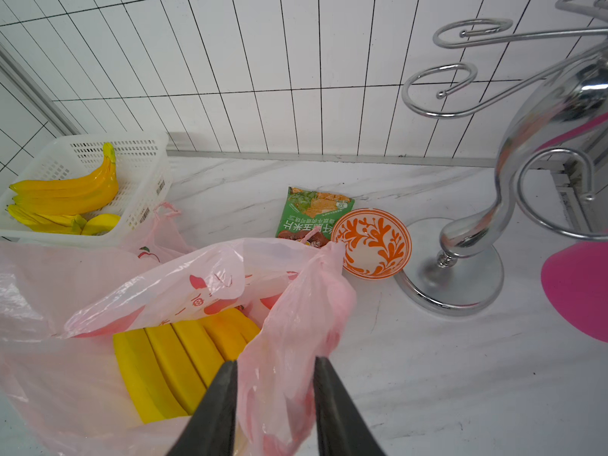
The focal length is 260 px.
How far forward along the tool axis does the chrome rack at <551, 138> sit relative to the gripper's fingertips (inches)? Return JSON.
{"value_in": 5.8}
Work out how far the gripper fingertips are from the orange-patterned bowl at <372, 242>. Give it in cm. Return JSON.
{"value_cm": 37.1}
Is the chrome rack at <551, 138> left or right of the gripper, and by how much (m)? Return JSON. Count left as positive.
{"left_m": -0.216}
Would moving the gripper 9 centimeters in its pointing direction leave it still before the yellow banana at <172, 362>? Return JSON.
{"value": true}
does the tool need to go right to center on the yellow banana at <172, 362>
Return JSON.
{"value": false}
